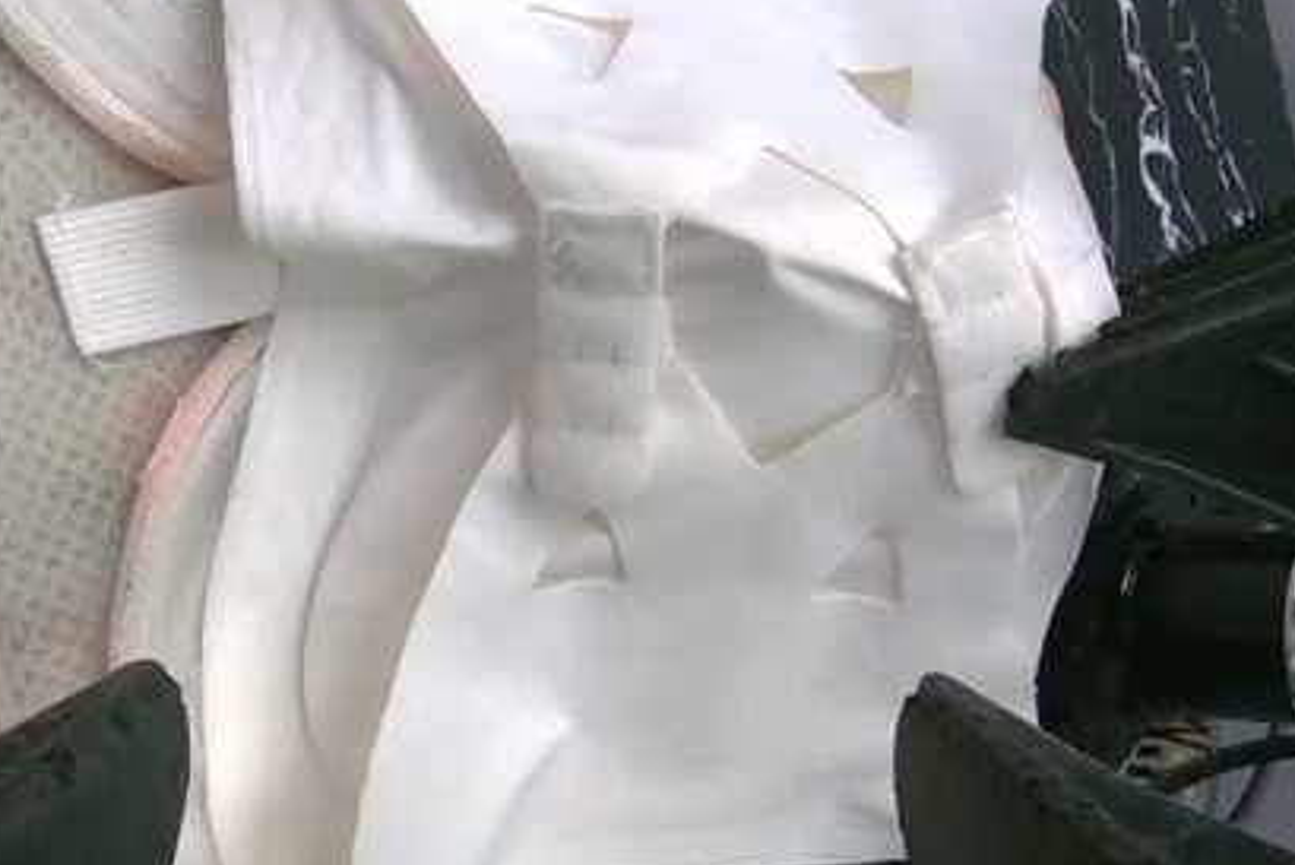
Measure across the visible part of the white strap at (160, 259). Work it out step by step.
Actual span ≈ 2.2 cm
Opposite edges: (145, 195), (178, 334)
Apparent span = sqrt((178 - 145)^2 + (334 - 195)^2) = 143 px
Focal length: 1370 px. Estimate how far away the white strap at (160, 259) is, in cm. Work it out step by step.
Distance = focal length * actual span / apparent span = 1370 * 2.2 / 143 = 21.1 cm
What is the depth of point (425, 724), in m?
0.224
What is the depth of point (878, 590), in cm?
24.0
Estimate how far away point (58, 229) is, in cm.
20.2
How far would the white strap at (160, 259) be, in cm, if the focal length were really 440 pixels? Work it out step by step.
Distance = focal length * actual span / apparent span = 440 * 2.2 / 143 = 6.8 cm
